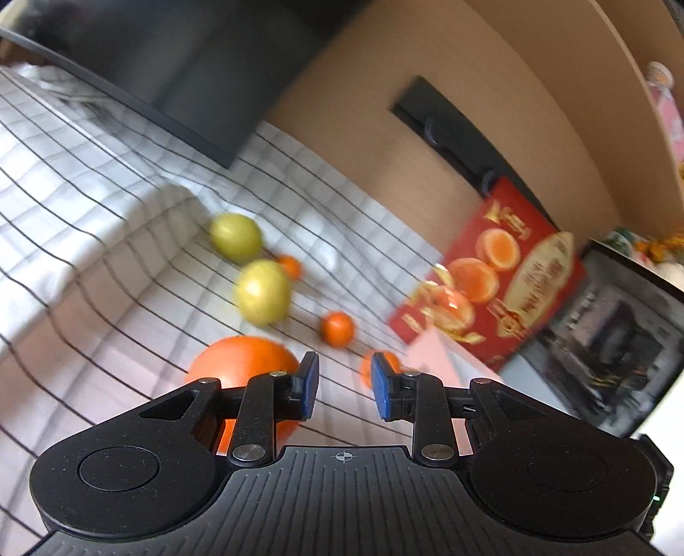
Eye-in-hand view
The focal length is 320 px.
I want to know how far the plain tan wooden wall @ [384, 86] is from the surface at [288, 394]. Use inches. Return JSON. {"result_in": 21}
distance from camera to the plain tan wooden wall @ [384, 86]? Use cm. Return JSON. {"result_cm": 46}
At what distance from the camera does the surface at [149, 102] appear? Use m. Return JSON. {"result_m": 0.31}
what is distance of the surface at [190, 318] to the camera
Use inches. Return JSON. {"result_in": 10}
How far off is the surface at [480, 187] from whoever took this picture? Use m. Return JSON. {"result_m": 0.54}
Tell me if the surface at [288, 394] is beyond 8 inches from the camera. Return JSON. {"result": false}
